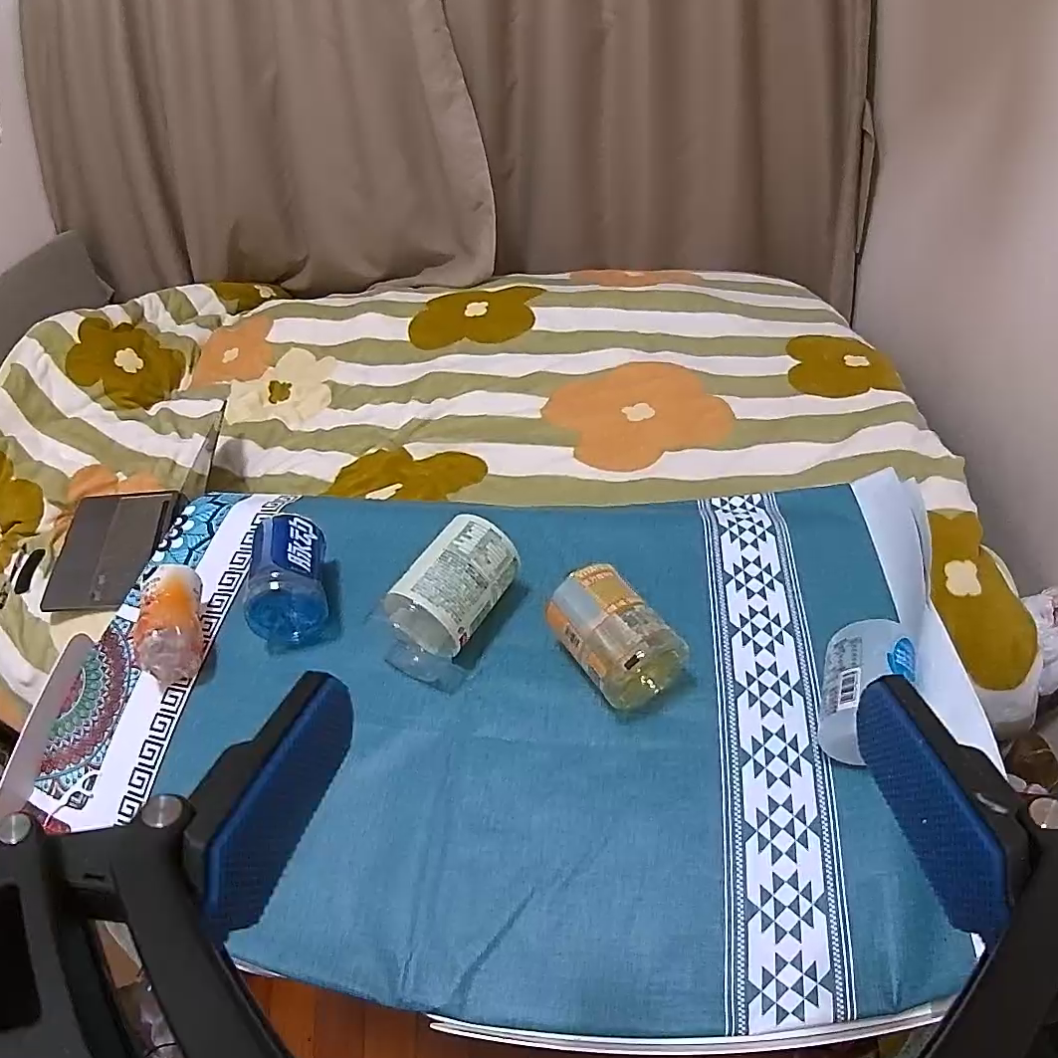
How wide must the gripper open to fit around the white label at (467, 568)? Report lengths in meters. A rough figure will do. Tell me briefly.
Probably around 0.06 meters.
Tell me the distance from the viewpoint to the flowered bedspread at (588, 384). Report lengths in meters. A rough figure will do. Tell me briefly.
Looks like 1.00 meters.
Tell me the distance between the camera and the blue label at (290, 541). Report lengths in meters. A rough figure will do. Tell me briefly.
About 0.42 meters.
